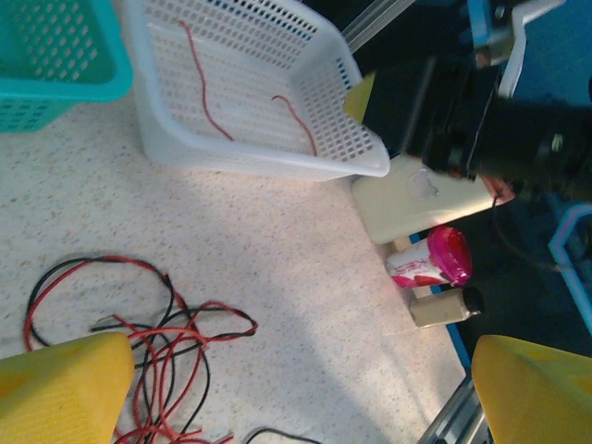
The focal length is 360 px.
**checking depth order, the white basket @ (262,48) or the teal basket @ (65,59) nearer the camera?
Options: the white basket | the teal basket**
the teal basket

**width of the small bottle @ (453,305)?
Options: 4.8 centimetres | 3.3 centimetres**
4.8 centimetres

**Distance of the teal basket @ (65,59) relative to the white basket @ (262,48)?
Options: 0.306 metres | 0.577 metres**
0.306 metres

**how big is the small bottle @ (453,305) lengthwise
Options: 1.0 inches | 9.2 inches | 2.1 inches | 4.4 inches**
4.4 inches

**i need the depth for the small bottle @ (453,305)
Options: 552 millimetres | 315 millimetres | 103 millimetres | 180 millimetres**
552 millimetres

